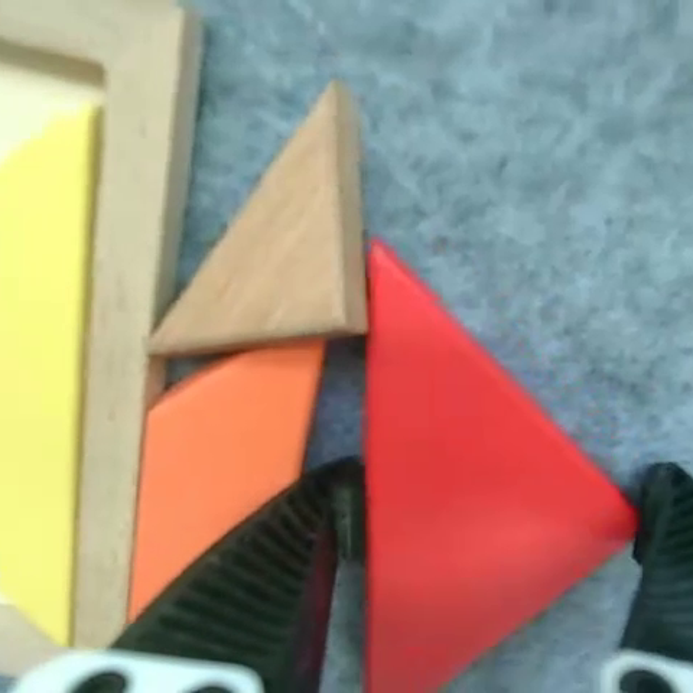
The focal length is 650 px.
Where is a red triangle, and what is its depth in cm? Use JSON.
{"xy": [469, 491], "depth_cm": 10.3}
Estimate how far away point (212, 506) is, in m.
0.107
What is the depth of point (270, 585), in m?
0.088
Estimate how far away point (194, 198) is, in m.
0.098
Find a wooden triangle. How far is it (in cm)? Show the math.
Location: (282, 275)
Opposite edges: (237, 213), (366, 303)
Size in pixels = sqrt((366 - 237)^2 + (303 - 213)^2) = 157 px
Real size: about 2.1 cm
Distance from the camera = focal length * real size / size in pixels = 650 * 2.1 / 157 = 8.7 cm
